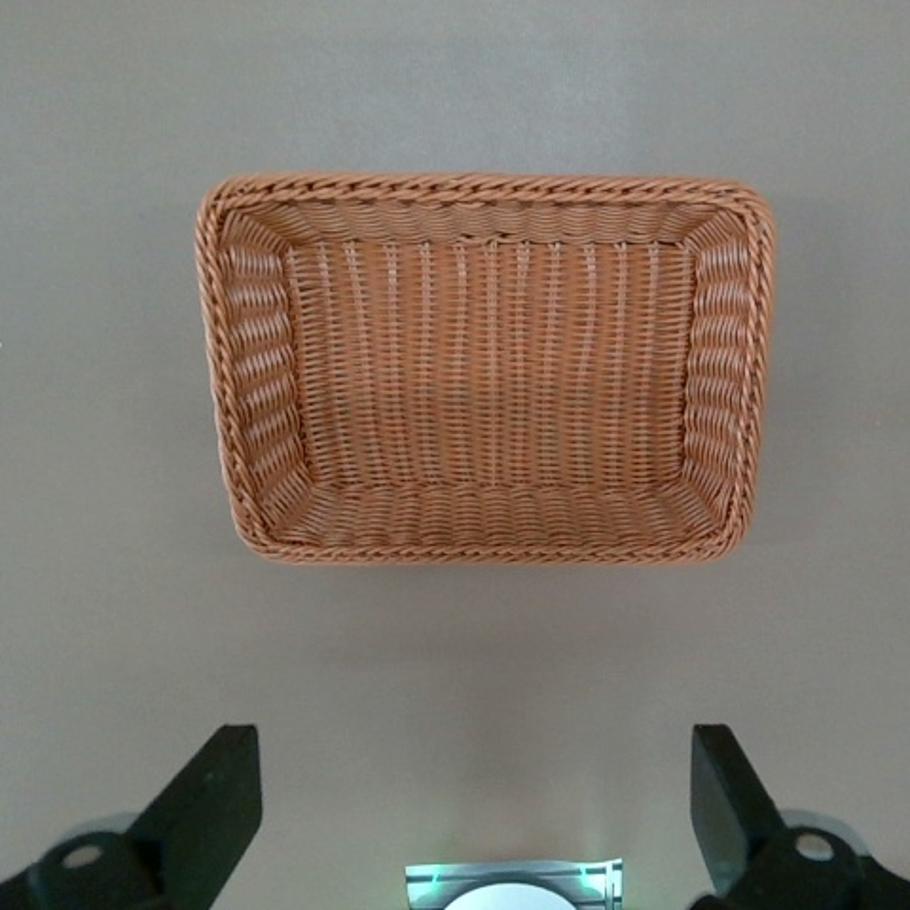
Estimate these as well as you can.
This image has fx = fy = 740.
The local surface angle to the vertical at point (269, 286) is 28°.
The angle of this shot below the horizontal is 73°.
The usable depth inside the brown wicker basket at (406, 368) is 5.9 centimetres.
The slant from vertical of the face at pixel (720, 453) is 16°.
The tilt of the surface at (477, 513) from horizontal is 70°.
